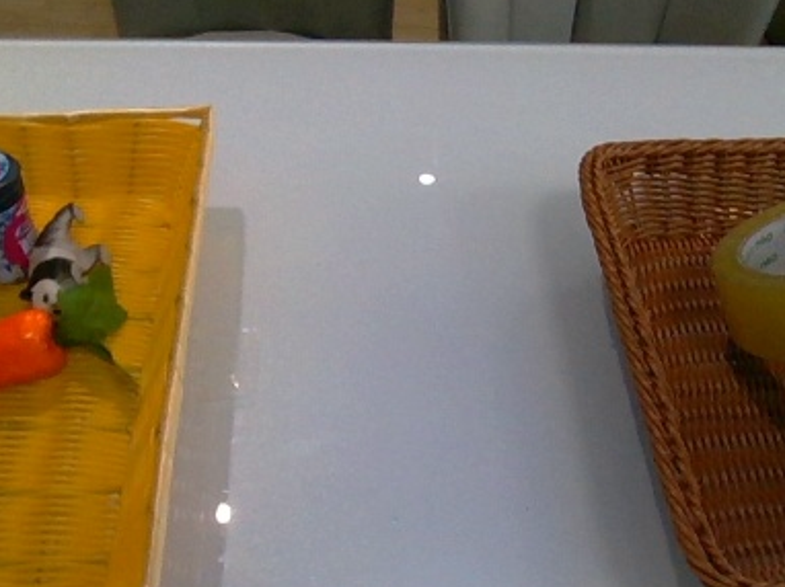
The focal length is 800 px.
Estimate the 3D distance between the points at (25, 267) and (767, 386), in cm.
48.4
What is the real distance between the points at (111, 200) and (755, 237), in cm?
45.5
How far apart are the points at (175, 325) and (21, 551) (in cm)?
14.8
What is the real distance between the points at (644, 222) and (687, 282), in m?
0.061
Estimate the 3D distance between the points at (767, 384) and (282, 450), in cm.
30.3
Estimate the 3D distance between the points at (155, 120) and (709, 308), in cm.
43.1
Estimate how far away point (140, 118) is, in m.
0.614
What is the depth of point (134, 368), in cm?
49.3
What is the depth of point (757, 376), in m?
0.501
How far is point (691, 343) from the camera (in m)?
0.520
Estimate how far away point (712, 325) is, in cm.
52.8
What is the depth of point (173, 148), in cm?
60.3
